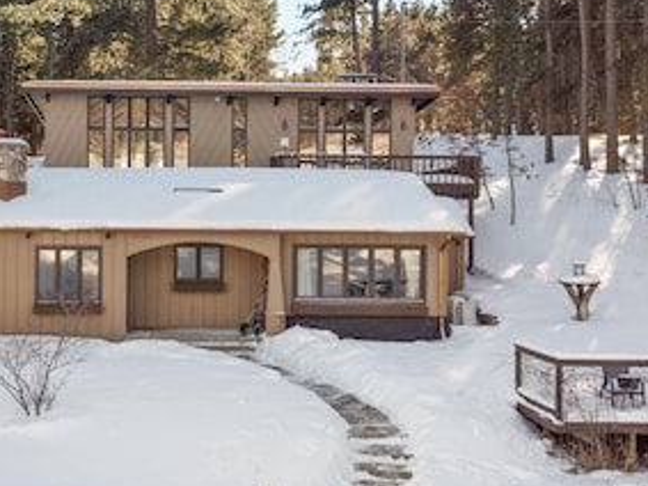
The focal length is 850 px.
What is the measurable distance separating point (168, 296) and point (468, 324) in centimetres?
671

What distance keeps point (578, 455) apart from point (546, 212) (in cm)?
1600

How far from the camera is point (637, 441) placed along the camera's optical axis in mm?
12813

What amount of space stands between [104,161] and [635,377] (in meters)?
15.2

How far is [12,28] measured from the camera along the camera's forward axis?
2813 centimetres

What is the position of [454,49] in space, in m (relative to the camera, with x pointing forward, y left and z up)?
(37.27, -5.48, 8.32)

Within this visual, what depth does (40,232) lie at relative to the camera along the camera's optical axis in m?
17.2

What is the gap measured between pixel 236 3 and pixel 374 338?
24733mm

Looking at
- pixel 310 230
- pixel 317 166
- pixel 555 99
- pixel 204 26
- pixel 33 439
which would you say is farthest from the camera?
pixel 555 99

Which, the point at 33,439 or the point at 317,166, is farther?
the point at 317,166

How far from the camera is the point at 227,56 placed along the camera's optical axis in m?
34.1

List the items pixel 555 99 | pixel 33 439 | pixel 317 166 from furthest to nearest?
1. pixel 555 99
2. pixel 317 166
3. pixel 33 439

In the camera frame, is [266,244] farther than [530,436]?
Yes

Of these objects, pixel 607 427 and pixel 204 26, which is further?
pixel 204 26

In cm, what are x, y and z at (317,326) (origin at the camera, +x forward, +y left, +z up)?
(1800, 19, -176)

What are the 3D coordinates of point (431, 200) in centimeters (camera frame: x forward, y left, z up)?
(1942, -234, 95)

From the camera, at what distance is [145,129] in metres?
23.2

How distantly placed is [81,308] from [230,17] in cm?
1924

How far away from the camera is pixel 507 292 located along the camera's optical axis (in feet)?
72.3

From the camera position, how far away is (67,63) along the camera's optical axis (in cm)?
3428

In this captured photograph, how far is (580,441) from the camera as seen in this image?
12165 millimetres

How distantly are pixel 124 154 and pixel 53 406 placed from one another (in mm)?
12382

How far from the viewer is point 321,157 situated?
2283cm
